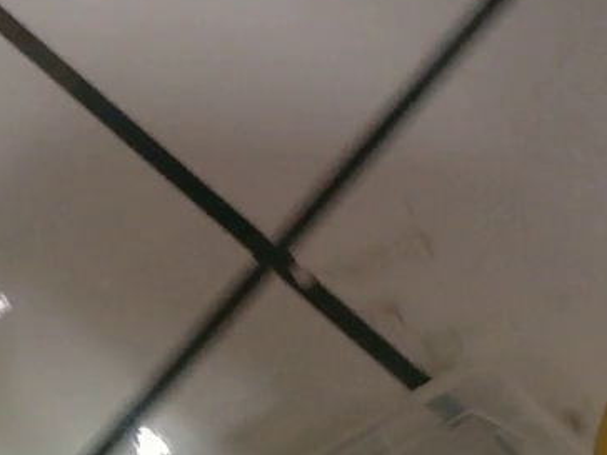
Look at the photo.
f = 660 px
Q: Depth of point column 245, row 252 from the viewer, in centimeters? Round it. Number only.
A: 11
Q: Find the distance between point column 314, row 282 and the camera. I need it in centimeters. Round it. Number only.
A: 11
Q: How far back from the lens is point column 267, row 355, in centimeters? Round it. Number only.
A: 11
